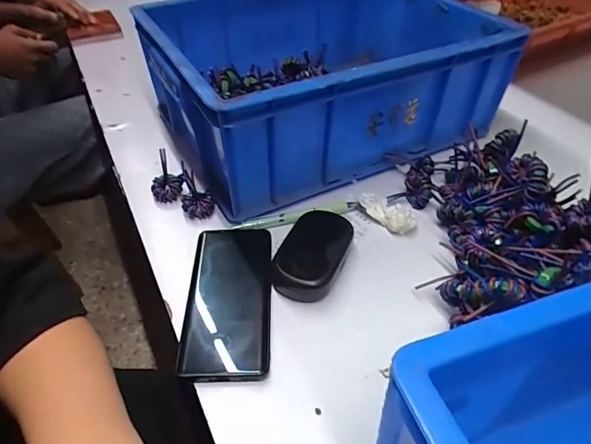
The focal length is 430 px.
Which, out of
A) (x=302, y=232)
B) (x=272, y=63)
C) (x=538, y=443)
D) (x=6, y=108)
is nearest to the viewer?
(x=538, y=443)

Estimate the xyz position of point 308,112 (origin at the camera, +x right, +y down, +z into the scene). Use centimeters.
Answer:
(1.3, -10.7, 42.2)

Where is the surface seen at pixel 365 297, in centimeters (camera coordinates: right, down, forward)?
(6.6, 7.1, 40.6)

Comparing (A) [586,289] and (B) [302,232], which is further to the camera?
(B) [302,232]

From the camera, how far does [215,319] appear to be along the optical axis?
391 millimetres

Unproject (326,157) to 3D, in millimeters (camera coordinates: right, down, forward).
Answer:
(35, -72, 484)

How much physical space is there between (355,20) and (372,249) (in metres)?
0.470

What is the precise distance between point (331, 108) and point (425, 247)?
0.565 feet

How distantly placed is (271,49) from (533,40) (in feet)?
1.576

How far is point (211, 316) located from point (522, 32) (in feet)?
1.568

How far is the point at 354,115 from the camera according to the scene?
0.464 metres

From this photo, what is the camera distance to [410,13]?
0.813 m

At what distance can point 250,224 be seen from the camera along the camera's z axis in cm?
46.2

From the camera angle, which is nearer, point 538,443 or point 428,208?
point 538,443

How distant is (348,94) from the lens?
436 mm

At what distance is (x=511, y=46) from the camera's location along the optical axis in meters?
0.525

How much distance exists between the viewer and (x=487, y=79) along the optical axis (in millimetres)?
538

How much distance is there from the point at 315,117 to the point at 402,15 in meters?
0.521

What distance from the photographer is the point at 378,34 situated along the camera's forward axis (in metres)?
0.833

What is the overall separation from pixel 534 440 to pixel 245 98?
1.107ft

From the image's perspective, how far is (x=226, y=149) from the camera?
418mm

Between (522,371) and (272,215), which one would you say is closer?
(522,371)

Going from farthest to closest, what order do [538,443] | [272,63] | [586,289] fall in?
[272,63], [538,443], [586,289]
